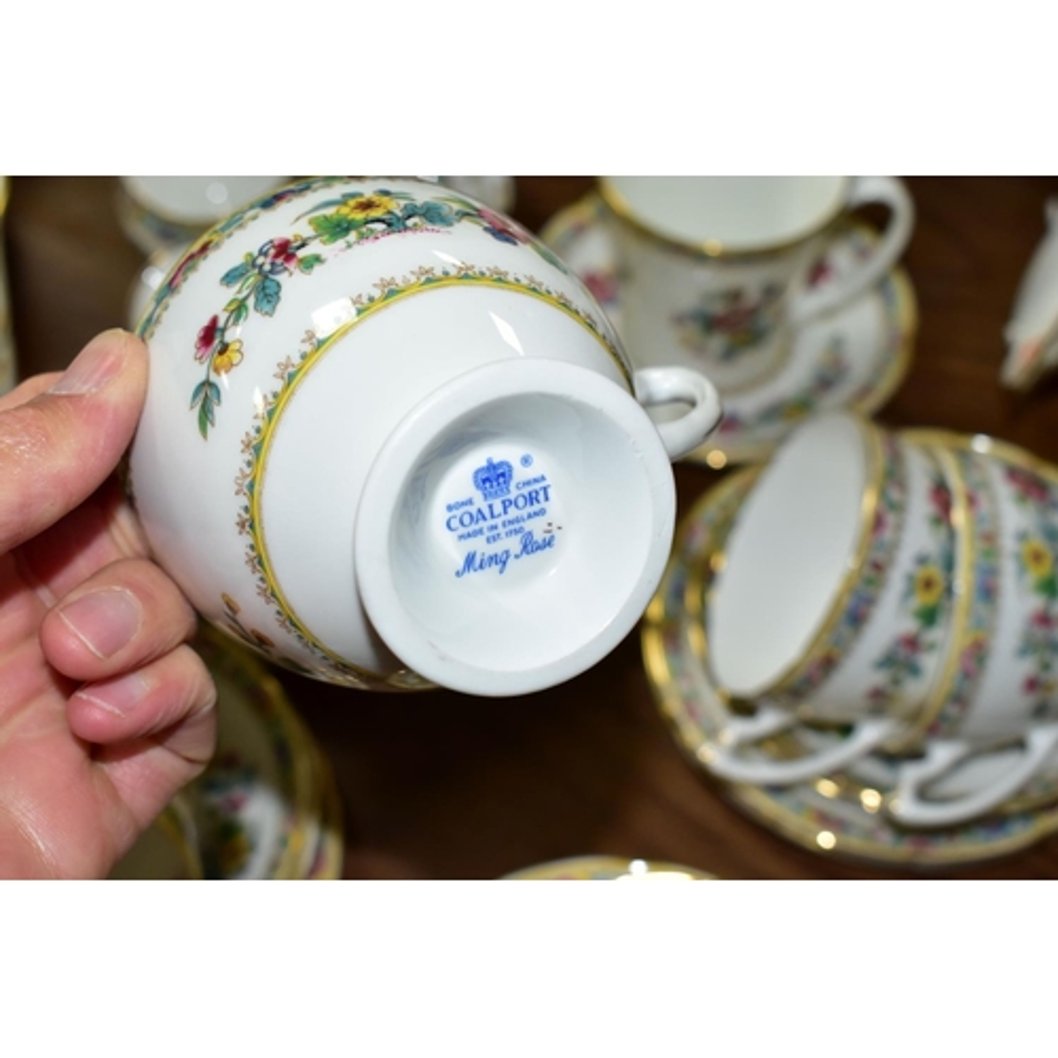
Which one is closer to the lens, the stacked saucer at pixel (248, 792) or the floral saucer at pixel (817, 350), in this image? the stacked saucer
